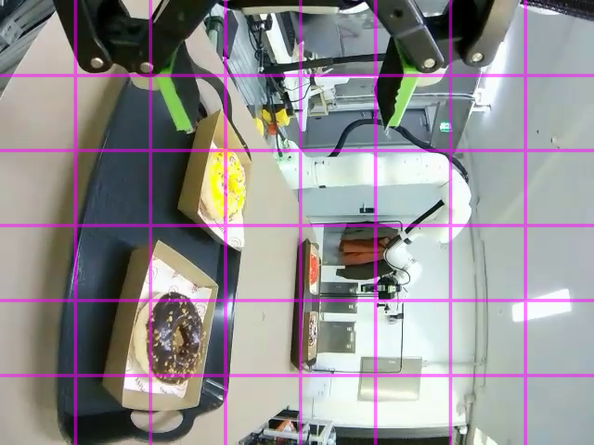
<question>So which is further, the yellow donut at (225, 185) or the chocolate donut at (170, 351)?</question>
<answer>The yellow donut is further.</answer>
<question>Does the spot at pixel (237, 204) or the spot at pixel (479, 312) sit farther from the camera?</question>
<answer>The spot at pixel (479, 312), by depth.</answer>
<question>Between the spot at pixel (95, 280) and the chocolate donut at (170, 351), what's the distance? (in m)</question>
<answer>Roughly 0.099 m.</answer>
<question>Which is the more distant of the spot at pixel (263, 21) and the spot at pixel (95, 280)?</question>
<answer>The more distant is the spot at pixel (263, 21).</answer>
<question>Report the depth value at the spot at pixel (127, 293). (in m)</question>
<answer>0.262 m.</answer>
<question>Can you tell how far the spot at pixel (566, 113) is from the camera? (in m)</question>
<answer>That's 1.828 m.</answer>
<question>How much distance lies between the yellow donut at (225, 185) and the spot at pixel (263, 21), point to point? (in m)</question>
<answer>It's about 0.809 m.</answer>
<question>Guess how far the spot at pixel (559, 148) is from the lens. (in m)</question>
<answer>It's roughly 2.001 m from the lens.</answer>
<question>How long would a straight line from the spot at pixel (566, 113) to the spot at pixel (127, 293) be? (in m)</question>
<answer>Just about 2.773 m.</answer>
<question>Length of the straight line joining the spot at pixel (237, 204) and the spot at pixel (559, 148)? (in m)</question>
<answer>They're about 2.666 m apart.</answer>
